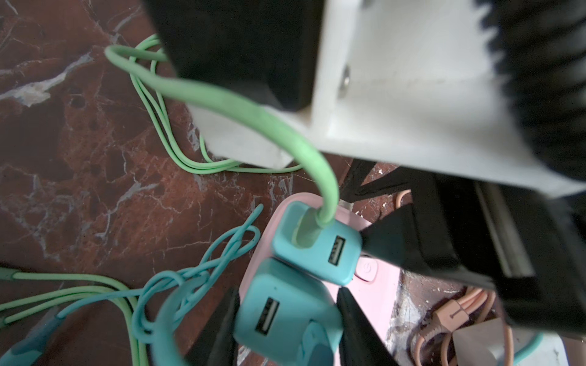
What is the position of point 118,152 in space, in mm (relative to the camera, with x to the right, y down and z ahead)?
(-142, -23, 168)

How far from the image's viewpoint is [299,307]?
0.08 metres

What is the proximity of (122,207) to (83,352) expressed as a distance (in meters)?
0.09

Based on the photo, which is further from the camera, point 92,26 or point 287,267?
point 92,26

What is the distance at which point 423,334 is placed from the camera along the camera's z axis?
0.16 meters

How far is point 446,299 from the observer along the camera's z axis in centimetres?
17.3

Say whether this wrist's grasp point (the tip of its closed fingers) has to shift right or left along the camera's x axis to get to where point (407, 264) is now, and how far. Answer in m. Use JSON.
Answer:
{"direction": "right", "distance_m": 0.039}

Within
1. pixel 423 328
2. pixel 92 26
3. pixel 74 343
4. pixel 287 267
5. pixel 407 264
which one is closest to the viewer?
pixel 407 264

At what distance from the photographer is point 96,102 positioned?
0.581 feet

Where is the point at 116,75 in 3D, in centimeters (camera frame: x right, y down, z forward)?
(-15.9, -9.0, 18.6)

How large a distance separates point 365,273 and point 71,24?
1.076ft

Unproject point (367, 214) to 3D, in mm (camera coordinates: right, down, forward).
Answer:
(67, 27, 183)

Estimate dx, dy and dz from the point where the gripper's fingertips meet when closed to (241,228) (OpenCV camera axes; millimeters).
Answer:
(-39, -17, 68)

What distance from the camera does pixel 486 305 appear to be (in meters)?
0.17

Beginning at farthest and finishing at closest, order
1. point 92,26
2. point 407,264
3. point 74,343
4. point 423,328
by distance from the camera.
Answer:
point 92,26, point 423,328, point 74,343, point 407,264

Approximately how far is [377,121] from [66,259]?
8.39 inches

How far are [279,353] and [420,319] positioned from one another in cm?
14.8

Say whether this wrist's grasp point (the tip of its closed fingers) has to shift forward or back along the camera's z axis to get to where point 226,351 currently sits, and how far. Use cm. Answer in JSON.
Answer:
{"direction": "back", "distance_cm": 2.1}

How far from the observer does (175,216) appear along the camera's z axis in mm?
161

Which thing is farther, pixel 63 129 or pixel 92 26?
pixel 92 26

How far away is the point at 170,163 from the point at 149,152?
2.0 centimetres

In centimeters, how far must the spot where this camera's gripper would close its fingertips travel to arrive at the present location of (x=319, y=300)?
1.9

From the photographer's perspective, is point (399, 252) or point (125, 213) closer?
point (399, 252)

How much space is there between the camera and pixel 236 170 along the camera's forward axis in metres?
0.17

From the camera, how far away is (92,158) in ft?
0.54

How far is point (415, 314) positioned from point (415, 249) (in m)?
0.14

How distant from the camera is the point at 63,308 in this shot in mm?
136
